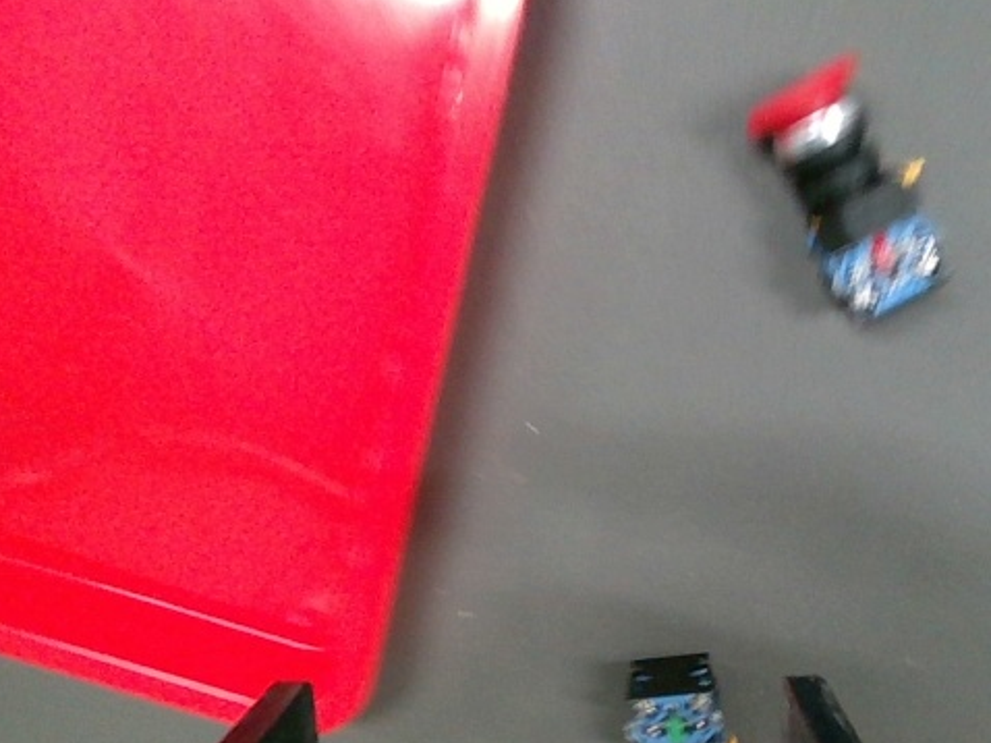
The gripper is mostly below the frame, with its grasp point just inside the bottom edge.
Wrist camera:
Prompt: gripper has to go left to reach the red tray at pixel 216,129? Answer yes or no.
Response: Yes

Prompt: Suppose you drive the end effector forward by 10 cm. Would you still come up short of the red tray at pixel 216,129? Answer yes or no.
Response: Yes

